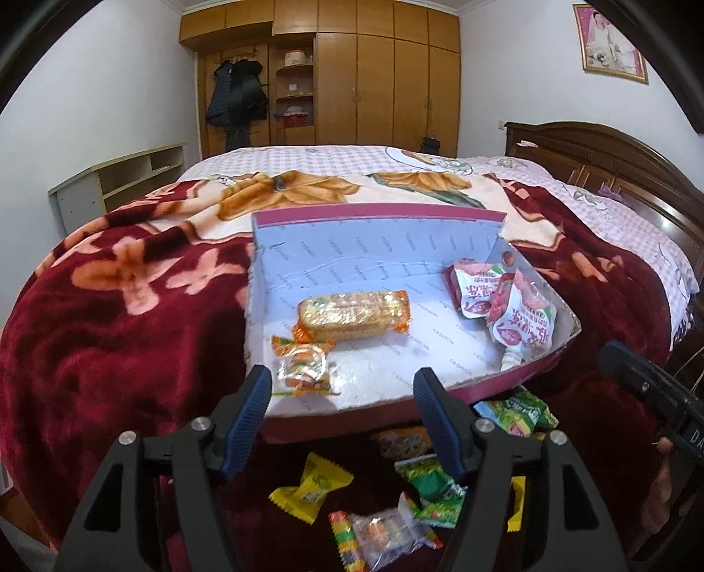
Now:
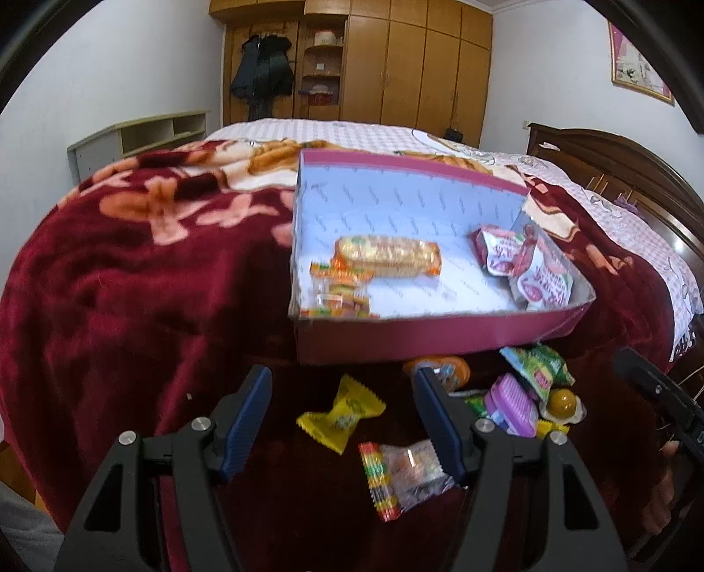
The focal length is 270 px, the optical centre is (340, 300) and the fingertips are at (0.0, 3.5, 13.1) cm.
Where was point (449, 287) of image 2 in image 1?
[420, 340]
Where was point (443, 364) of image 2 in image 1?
[409, 435]
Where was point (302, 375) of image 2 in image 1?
[272, 452]
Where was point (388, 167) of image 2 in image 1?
[347, 217]
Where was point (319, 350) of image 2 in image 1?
[283, 435]
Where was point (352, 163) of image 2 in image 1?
[308, 219]
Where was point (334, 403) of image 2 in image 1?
[302, 481]
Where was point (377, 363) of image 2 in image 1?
[344, 435]
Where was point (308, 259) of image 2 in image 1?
[271, 330]
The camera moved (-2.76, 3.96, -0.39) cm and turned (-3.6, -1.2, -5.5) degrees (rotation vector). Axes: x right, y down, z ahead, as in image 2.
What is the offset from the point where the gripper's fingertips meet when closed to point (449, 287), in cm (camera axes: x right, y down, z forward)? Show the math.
Match in image 1: (420, 340)
Lens distortion: small
Corrected for the turn = (420, 340) rotated by (3.6, 1.2, 5.5) degrees = (422, 331)
Disparity in y = 331 - 287 = 44 px
Pixels from centre = 331 - 300 = 31 px
Depth = (focal length * move down - pixels from centre * move ahead) / disparity = (270 * 3.96 - 31 * (-0.39)) / 44 = (1069.2 - (-12.09)) / 44 = 1081.29 / 44 = 24.6 cm
Right of the camera ~ 10.5 cm
Down from the camera ~ -1.3 cm
Offset = (right, down, depth) - fingertips = (10.5, -1.3, 24.6) - (0.0, 3.5, 13.1) = (10.5, -4.8, 11.5) cm
Between the fingers? no
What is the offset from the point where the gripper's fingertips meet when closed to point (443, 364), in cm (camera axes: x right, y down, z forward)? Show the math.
Match in image 1: (409, 435)
Lens distortion: too large to triangulate
Depth ~ 16.6 cm
Right of the camera ~ 6.8 cm
Down from the camera ~ 4.3 cm
Offset = (right, down, depth) - fingertips = (6.8, 4.3, 16.6) - (0.0, 3.5, 13.1) = (6.8, 0.8, 3.5) cm
Between the fingers? no
